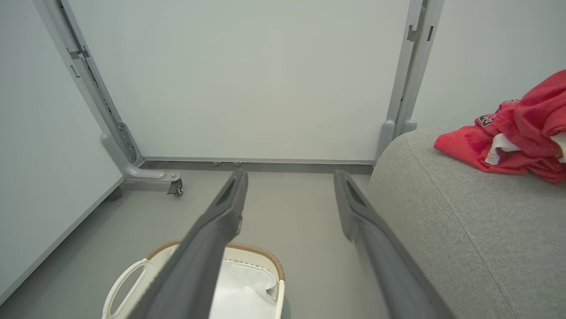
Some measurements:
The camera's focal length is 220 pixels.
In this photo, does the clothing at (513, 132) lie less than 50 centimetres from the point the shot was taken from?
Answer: yes
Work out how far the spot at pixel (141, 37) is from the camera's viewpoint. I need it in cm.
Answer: 64.3 centimetres
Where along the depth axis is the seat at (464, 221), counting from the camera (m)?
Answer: 0.261 metres
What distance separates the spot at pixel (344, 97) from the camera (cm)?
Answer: 68.0 centimetres
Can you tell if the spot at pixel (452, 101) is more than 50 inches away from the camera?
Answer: no
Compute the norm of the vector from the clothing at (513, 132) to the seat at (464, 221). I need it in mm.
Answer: 135 millimetres
